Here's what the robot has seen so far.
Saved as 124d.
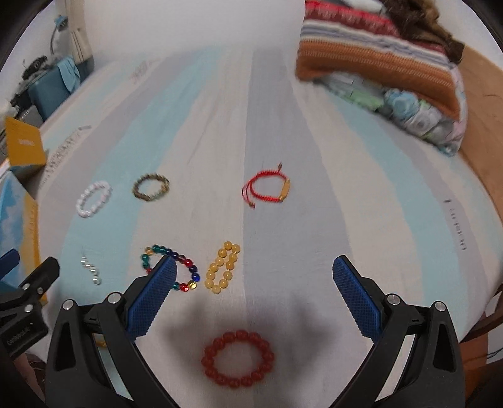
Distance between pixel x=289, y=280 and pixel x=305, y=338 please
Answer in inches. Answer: Approximately 2.9 inches
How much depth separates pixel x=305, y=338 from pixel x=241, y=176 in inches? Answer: Approximately 4.9 inches
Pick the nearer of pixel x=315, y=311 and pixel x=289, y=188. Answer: Pixel x=315, y=311
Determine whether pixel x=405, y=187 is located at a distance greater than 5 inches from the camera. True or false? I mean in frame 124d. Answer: True
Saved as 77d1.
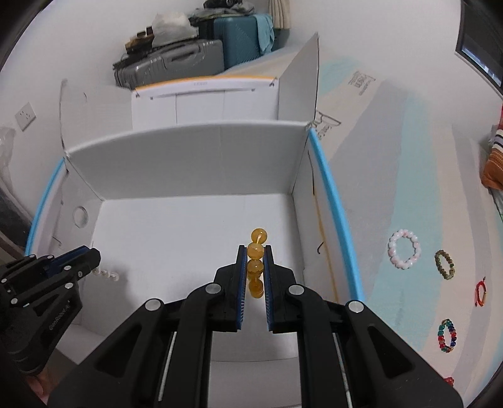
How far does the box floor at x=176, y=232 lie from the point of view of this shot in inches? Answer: Approximately 9.6 inches
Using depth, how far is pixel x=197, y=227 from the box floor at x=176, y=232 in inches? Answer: Approximately 1.2 inches
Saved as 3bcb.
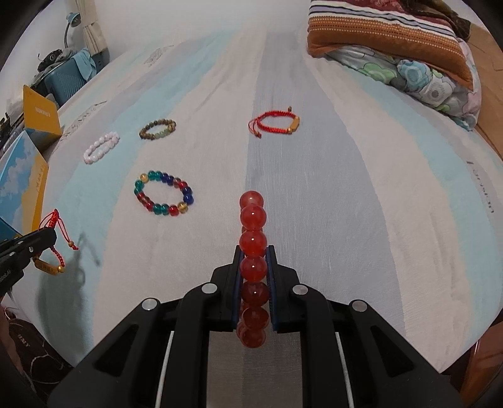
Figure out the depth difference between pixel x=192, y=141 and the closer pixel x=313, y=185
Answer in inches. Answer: Approximately 1.5 inches
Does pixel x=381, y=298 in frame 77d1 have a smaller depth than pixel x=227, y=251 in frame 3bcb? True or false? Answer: False
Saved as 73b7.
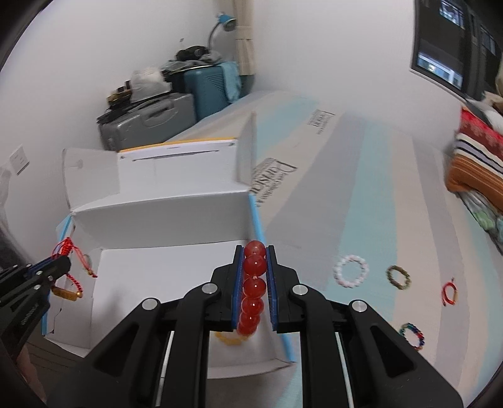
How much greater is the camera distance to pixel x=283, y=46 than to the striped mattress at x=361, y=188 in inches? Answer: Approximately 14.4 inches
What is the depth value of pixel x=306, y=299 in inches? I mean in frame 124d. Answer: Approximately 7.9 inches
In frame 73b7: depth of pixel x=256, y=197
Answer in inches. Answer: Approximately 18.0 inches
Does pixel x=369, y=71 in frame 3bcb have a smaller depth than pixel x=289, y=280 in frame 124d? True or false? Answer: False
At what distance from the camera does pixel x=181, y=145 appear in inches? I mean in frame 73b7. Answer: Approximately 18.0 inches
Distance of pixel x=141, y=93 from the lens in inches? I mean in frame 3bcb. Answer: Approximately 15.2 inches
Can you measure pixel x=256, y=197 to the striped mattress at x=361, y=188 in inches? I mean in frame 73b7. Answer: Approximately 12.5 inches
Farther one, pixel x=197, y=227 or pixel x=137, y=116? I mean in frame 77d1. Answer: Pixel x=137, y=116
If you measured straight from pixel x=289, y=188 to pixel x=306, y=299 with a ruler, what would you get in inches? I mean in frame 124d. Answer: Approximately 6.1 inches
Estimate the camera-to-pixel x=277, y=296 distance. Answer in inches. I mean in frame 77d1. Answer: Approximately 2.9 inches
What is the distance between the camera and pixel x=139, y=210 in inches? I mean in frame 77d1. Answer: Approximately 10.1 inches
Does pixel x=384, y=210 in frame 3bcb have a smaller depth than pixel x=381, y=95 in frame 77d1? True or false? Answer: True
